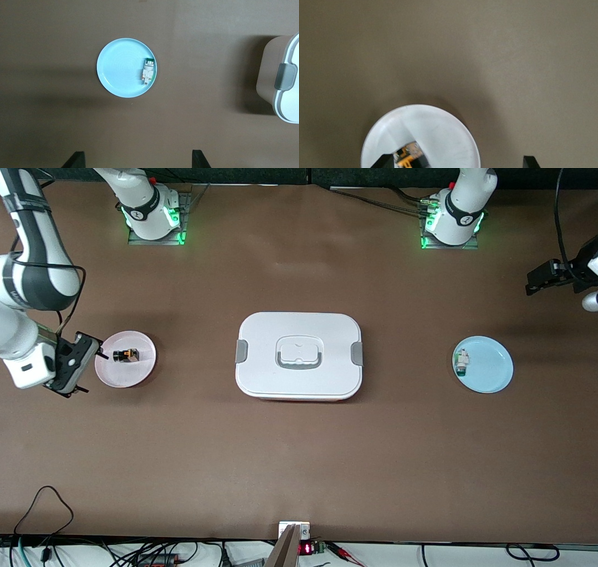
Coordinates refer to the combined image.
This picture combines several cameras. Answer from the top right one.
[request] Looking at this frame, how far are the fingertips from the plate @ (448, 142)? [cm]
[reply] ~19.0 centimetres.
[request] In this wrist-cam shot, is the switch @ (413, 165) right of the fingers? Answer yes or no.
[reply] No.
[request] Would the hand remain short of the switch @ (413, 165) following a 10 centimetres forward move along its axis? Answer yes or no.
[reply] Yes.
